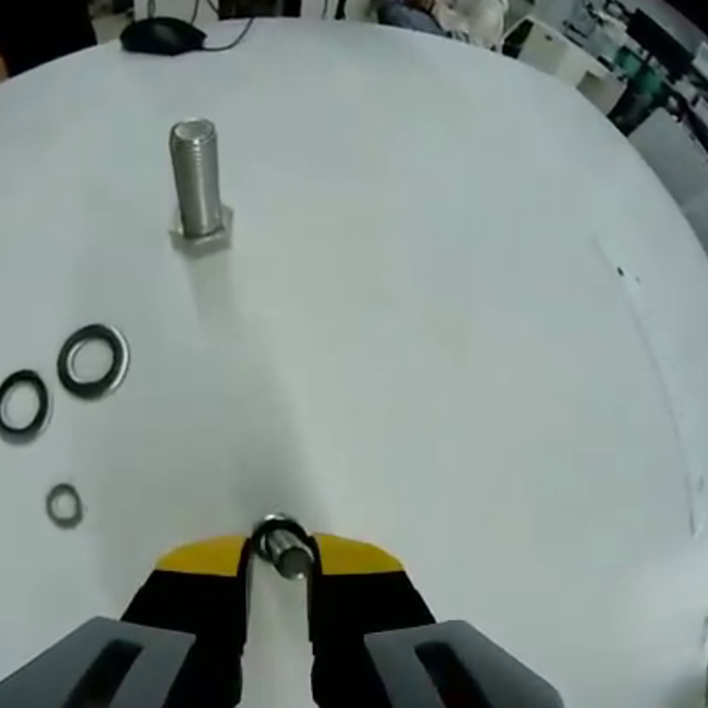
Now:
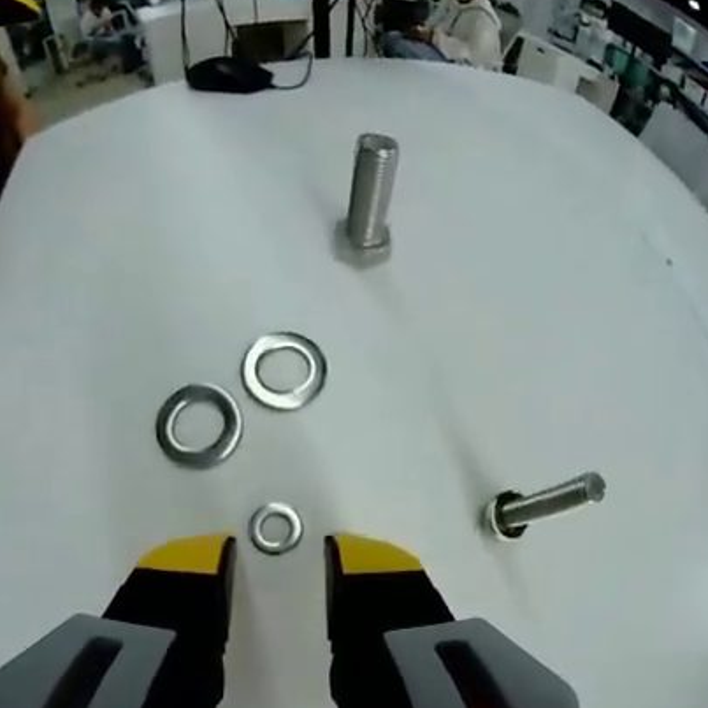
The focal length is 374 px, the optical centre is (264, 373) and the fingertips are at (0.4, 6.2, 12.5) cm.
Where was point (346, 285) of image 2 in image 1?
[178, 275]
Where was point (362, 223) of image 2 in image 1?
[193, 210]
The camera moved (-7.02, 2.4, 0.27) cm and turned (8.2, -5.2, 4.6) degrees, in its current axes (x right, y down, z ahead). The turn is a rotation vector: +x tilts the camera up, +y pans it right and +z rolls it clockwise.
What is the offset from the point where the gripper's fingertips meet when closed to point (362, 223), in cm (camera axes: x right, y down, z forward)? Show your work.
Match in image 1: (193, 210)
Lens distortion: too large to triangulate
Depth ≈ 16.7 cm
Right of the camera ≈ 4.8 cm
Down from the camera ≈ -7.3 cm
From the fingertips = (right, down, depth) − fingertips = (4.8, -7.3, 16.7) − (0.4, 6.2, 12.5) = (4.4, -13.5, 4.2) cm
Would the fingertips close on that exact spot? no
